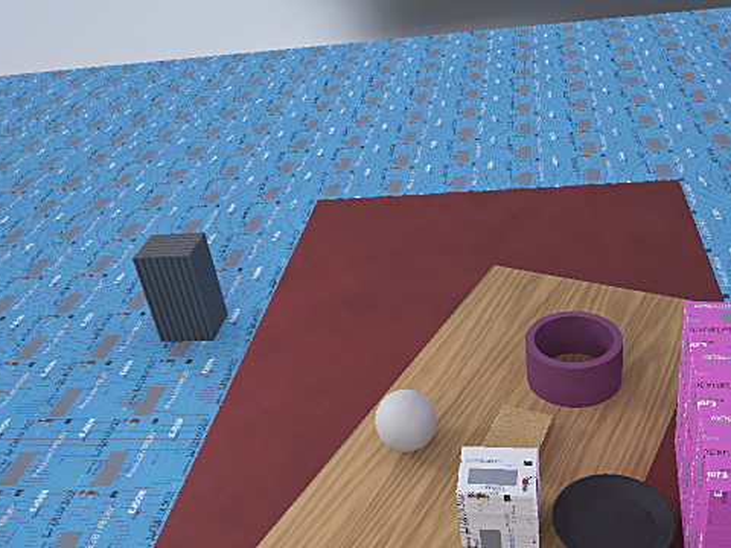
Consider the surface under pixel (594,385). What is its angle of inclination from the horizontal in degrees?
90°
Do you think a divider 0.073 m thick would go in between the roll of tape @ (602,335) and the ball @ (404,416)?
Yes
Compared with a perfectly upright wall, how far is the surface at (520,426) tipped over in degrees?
90°
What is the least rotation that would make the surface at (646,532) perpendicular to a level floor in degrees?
90°
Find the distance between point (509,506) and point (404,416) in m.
0.139 m
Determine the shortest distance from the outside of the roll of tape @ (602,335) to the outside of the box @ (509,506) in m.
0.122 m
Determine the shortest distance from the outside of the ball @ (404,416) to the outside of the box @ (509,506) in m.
0.062 m
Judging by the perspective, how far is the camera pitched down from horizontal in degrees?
31°
